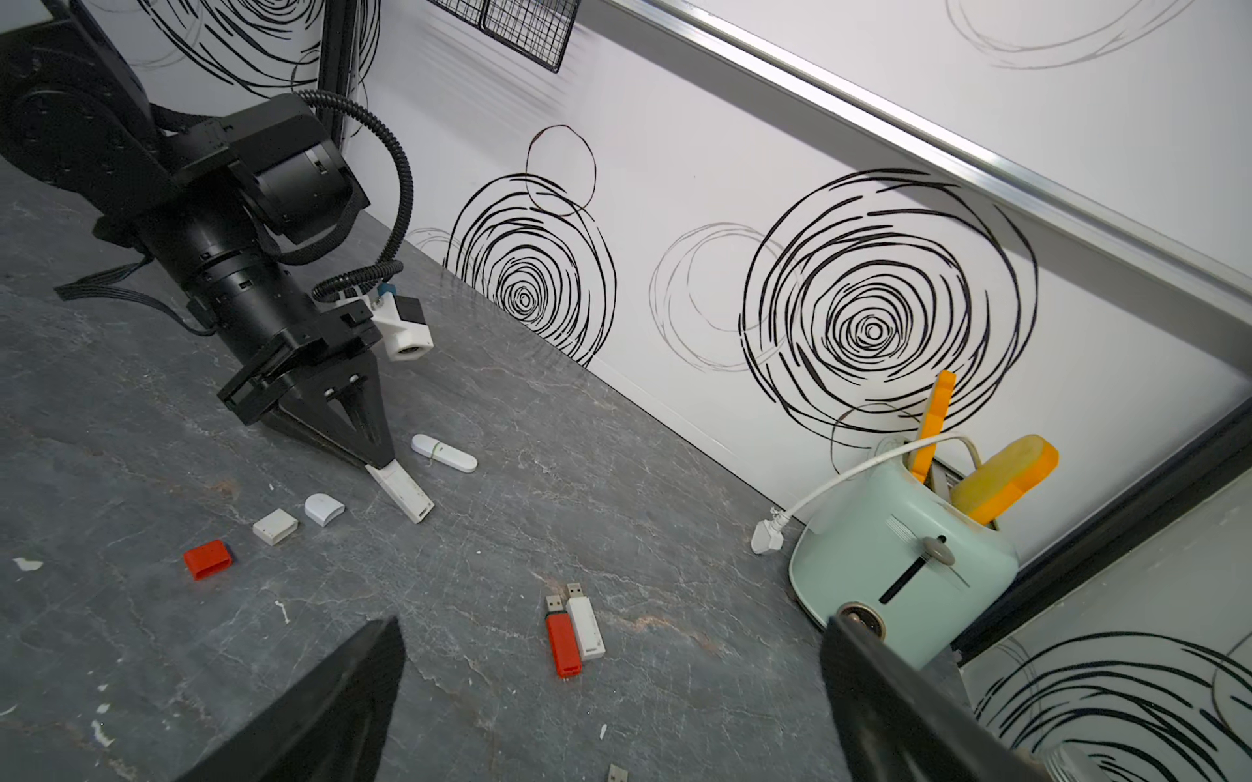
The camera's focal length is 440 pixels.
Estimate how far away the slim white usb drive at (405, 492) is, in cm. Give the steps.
Real size ≈ 4.7 cm
Opposite edges: (383, 467), (425, 515)
Size in pixels = √((425 - 383)² + (515 - 467)²) = 64 px
Distance from the camera = focal length × real size / size in pixels = 440 × 4.7 / 64 = 32.3 cm
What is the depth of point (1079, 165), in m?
0.435
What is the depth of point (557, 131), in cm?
63.7
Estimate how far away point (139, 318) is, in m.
0.369
